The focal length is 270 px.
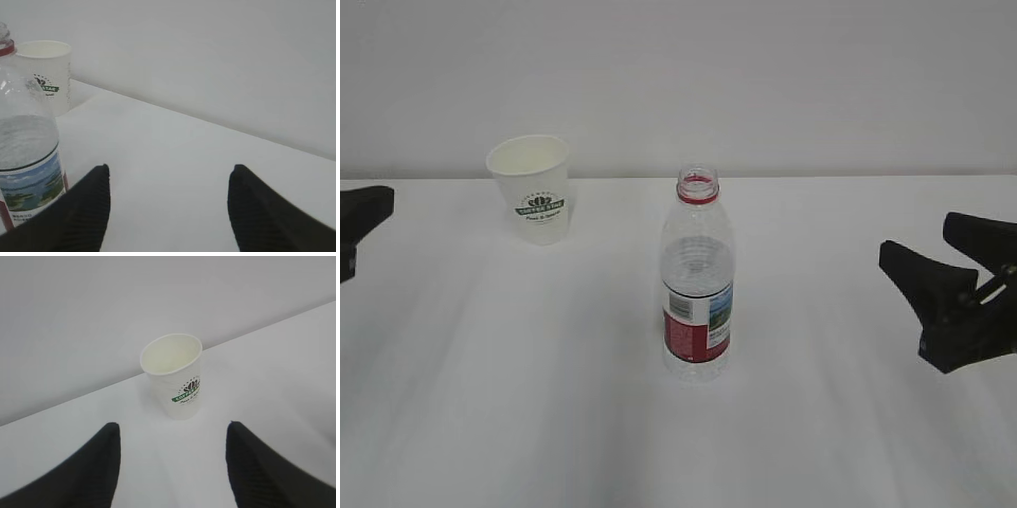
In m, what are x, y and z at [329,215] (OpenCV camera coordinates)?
(0.200, 0.111, 0.341)

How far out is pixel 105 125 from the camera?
1.596 ft

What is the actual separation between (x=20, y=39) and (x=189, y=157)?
0.528 metres

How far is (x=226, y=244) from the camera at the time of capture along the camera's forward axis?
303 millimetres

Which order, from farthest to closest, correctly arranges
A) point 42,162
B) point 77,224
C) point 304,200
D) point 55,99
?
point 55,99 > point 304,200 > point 42,162 > point 77,224

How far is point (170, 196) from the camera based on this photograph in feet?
1.170

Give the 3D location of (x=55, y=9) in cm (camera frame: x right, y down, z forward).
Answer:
(-23.3, -24.2, 56.6)

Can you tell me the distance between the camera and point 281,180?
38.9cm

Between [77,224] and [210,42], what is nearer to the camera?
[77,224]

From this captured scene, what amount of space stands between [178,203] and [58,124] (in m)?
0.264

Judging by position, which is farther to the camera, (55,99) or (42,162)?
(55,99)

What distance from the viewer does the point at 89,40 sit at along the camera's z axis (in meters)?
0.568

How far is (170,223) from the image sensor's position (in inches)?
12.71

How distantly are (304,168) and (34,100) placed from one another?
0.377 metres

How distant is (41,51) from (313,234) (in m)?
0.506

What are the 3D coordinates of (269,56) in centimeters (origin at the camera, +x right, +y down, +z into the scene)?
(15.5, -10.6, 41.6)

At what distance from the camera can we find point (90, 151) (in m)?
0.425

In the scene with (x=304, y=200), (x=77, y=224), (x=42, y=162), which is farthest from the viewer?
(x=304, y=200)

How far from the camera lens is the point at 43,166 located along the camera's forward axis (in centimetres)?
22.3

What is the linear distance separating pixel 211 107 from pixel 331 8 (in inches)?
9.41

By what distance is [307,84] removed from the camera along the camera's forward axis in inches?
16.16

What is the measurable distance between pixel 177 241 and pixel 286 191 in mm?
170
